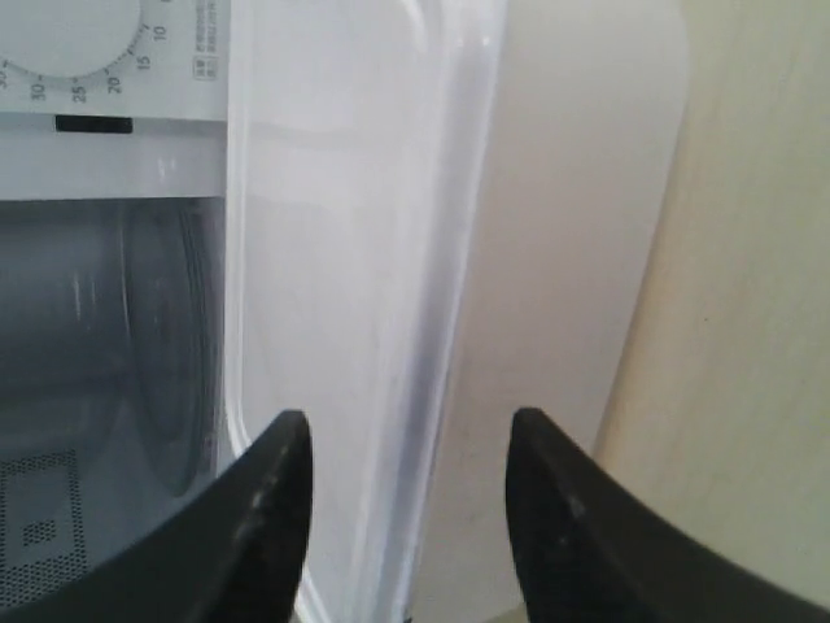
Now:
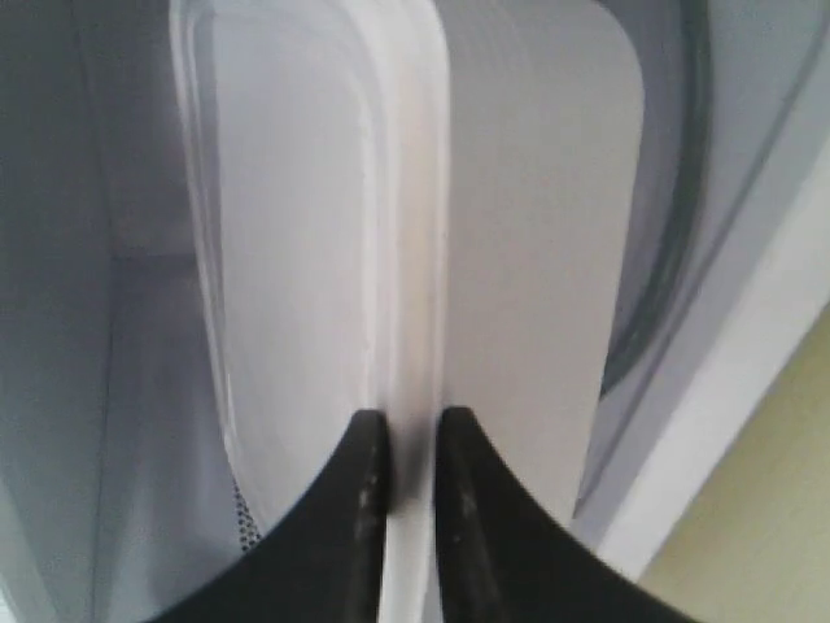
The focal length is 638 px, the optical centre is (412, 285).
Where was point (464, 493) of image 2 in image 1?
on the gripper
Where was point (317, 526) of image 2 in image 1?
on the gripper
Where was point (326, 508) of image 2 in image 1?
on the gripper
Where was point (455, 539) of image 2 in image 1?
on the gripper
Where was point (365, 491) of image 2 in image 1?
on the gripper
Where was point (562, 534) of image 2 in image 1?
on the gripper
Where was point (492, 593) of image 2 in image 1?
on the gripper
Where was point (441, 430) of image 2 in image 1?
on the gripper
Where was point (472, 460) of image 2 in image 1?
on the gripper
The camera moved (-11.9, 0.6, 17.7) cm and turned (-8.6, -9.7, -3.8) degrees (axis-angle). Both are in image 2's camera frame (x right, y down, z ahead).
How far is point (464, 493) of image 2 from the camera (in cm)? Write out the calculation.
Match in image 1: it moves with the camera, so can't triangulate
Estimated depth ≈ 8.8 cm
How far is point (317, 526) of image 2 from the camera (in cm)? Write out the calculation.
Match in image 1: it moves with the camera, so can't triangulate
Estimated depth ≈ 7.8 cm
